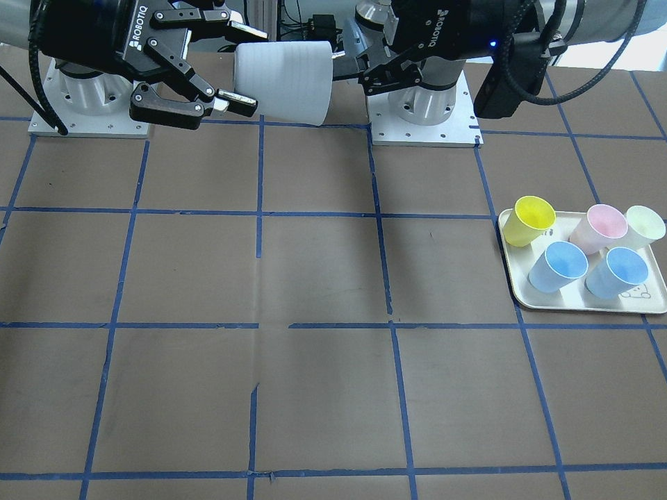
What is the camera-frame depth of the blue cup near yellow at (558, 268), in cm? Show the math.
Opposite edges: (540, 290), (576, 247)
Real size: about 9.9 cm
Size in pixels = sqrt((576 - 540)^2 + (290 - 247)^2) = 56 px
Focal length: about 480 px
Distance = focal length * real size / size in pixels = 480 * 9.9 / 56 = 84.9 cm
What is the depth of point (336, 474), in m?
0.739
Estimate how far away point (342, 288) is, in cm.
89.7
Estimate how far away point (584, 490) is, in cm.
74.2
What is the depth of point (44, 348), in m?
0.814
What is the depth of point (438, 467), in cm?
74.7
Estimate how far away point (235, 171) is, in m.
1.025
